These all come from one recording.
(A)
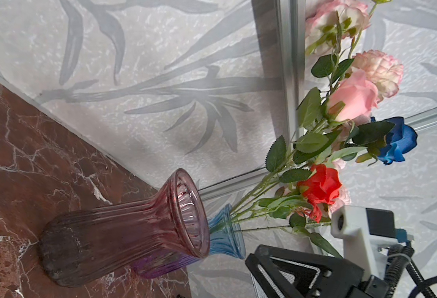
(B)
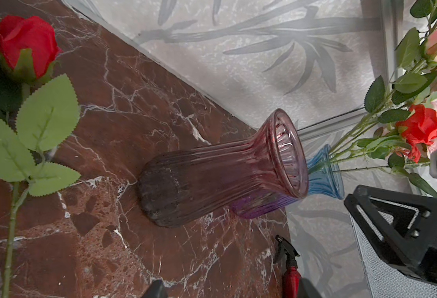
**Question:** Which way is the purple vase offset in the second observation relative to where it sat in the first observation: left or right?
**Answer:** right

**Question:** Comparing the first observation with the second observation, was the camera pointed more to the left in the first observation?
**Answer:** no

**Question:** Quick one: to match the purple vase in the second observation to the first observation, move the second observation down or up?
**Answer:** down

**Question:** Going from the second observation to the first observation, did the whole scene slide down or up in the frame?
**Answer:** down

